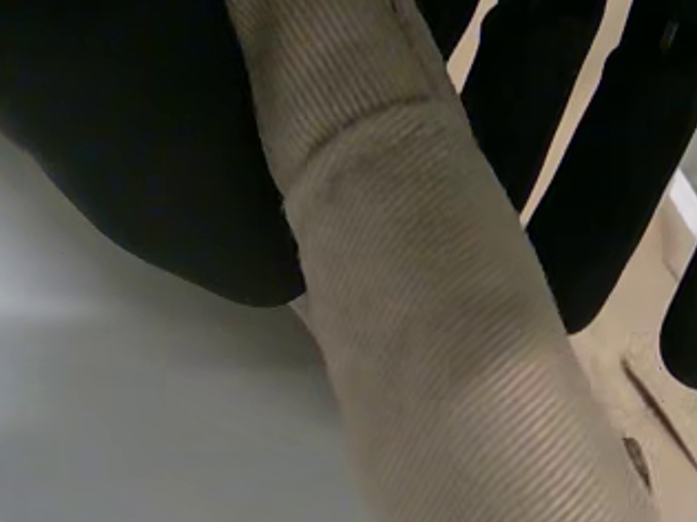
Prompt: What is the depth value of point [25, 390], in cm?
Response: 15.0

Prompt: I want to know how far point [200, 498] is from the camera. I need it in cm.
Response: 15.8

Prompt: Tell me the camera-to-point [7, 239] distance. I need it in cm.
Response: 16.8

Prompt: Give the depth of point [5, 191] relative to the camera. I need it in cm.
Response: 17.5

